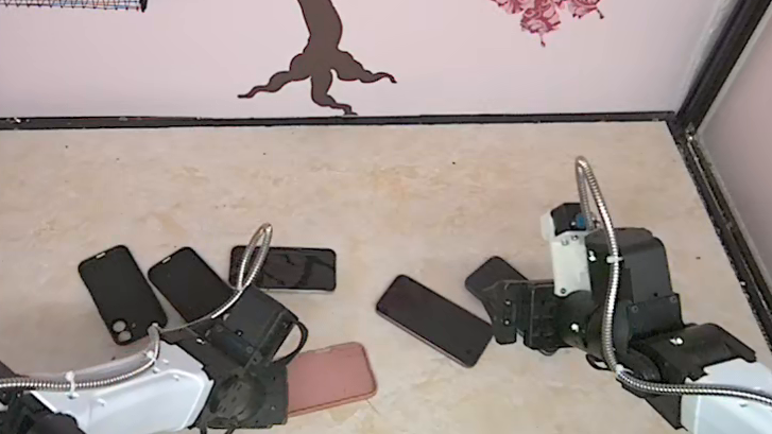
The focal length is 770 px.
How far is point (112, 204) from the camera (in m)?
1.150
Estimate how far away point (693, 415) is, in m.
0.585
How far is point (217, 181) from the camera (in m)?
1.164
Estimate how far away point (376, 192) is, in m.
1.146
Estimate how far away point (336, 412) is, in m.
0.925
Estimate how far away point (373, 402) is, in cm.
93.2
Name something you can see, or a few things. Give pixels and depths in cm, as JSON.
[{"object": "purple smartphone black screen", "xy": [439, 318], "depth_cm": 101.7}, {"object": "black phone", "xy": [493, 272], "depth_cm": 105.3}, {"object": "black phone case", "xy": [116, 287], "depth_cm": 103.5}]
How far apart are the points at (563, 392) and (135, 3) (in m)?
0.694
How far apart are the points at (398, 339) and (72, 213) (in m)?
0.503
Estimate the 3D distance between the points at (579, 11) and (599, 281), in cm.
61.6
